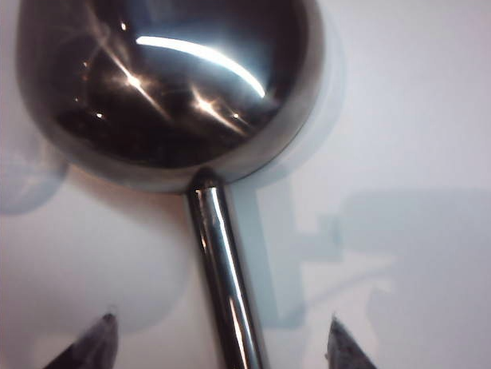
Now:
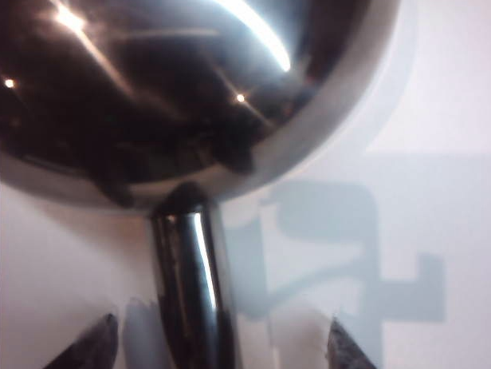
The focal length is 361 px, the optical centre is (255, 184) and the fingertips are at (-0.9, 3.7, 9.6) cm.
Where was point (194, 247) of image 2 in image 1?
[216, 212]
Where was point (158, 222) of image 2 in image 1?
[191, 195]
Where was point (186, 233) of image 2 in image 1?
[211, 203]
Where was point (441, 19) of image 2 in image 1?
[363, 57]
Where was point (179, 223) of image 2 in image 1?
[204, 195]
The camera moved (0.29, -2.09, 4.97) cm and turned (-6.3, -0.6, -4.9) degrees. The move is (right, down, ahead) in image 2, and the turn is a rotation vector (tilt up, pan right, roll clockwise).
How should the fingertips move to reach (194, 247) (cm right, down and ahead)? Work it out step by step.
Same point in image 1: (216, 212)
Lens distortion: small
Corrected for the turn = (216, 212) rotated by (6.3, 0.6, 4.9) degrees = (219, 169)
Parallax in y = 169 − 247 = -78 px
Pixels from centre = 169 − 184 = -15 px
Depth = (focal length × move down − pixels from centre × move ahead) ÷ parallax = (361 × (-2.09) − (-15) × 4.97) ÷ (-78) = (-754.49 − (-74.55)) ÷ (-78) = -679.94 ÷ (-78) = 8.7 cm
Right of the camera = (x − centre x) × depth ÷ focal length = (194 − 255) × 8.7 ÷ 361 = -1.5 cm
Down from the camera = (y − centre y) × depth ÷ focal length = (247 − 184) × 8.7 ÷ 361 = 1.5 cm
From the fingertips = (right, down, depth) − fingertips = (-1.5, 1.5, 8.7) − (-0.9, 3.7, 9.6) = (-0.6, -2.2, -0.9) cm
Between the fingers? no
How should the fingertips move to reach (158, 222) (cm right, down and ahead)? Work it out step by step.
Same point in image 1: (191, 195)
Lens distortion: small
Corrected for the turn = (191, 195) rotated by (6.3, 0.6, 4.9) degrees = (196, 150)
Parallax in y = 150 − 222 = -72 px
Pixels from centre = 150 − 184 = -34 px
Depth = (focal length × move down − pixels from centre × move ahead) ÷ parallax = (361 × (-2.09) − (-34) × 4.97) ÷ (-72) = (-754.49 − (-168.98)) ÷ (-72) = -585.51 ÷ (-72) = 8.1 cm
Right of the camera = (x − centre x) × depth ÷ focal length = (158 − 255) × 8.1 ÷ 361 = -2.2 cm
Down from the camera = (y − centre y) × depth ÷ focal length = (222 − 184) × 8.1 ÷ 361 = 0.9 cm
From the fingertips = (right, down, depth) − fingertips = (-2.2, 0.9, 8.1) − (-0.9, 3.7, 9.6) = (-1.3, -2.8, -1.5) cm
Between the fingers? no
